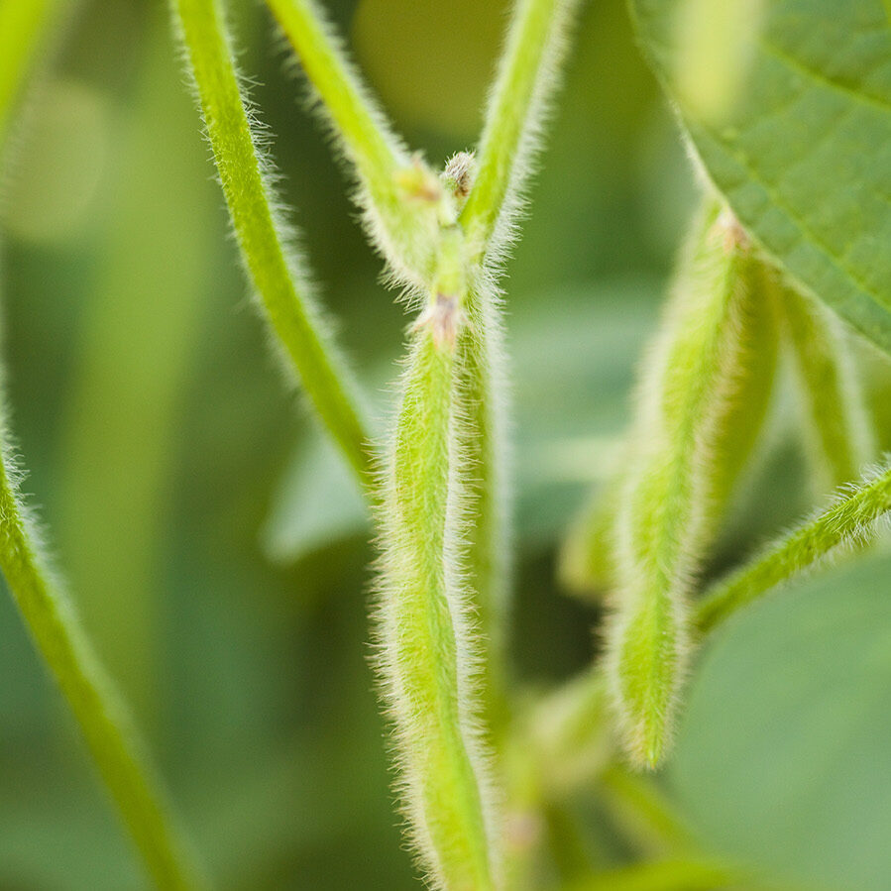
the hairy green pod at pixel (674, 479) width, estimated: 8 mm
true length of the hairy green pod at pixel (674, 479): 46 mm
estimated depth of the hairy green pod at pixel (674, 479): 150 mm
the fuzzy soybean pod at pixel (431, 616) long side: 45 mm
